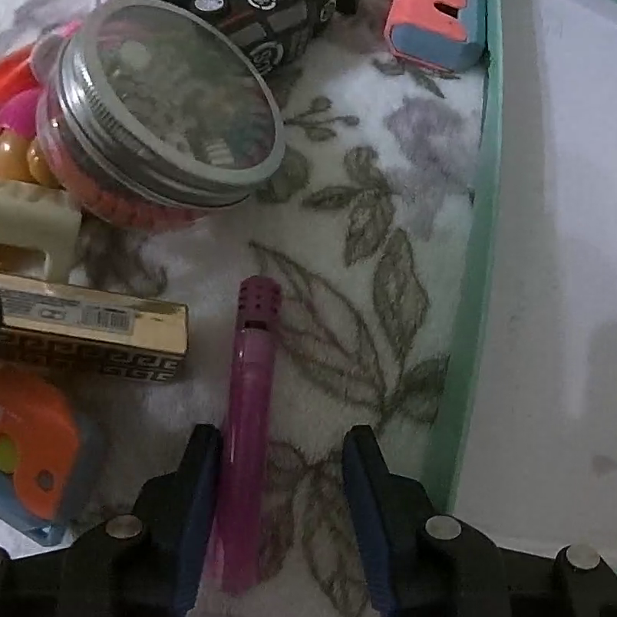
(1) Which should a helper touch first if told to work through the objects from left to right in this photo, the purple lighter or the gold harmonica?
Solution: The gold harmonica.
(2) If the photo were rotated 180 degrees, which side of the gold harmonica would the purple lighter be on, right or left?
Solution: Left.
